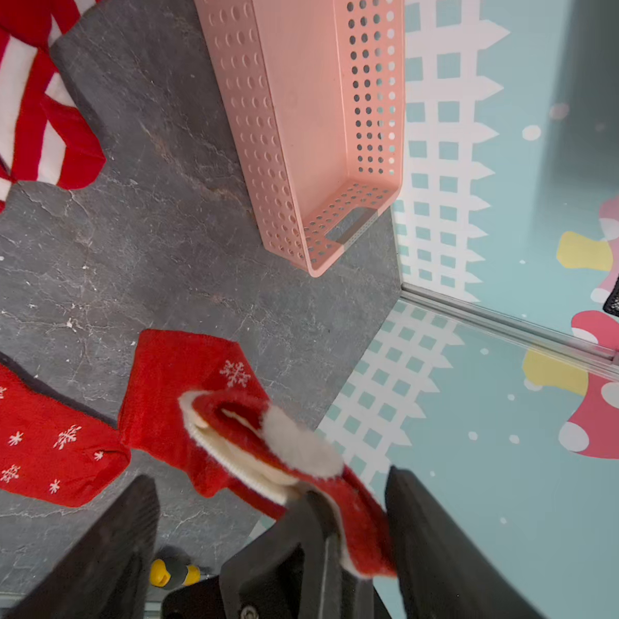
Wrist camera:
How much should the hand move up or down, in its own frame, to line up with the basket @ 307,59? Up by 139 millimeters
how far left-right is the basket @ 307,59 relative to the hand Right by 44 millimeters
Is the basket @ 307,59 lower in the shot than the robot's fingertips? No
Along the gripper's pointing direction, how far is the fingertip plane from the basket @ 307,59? Approx. 404 millimeters
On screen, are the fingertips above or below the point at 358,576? Above
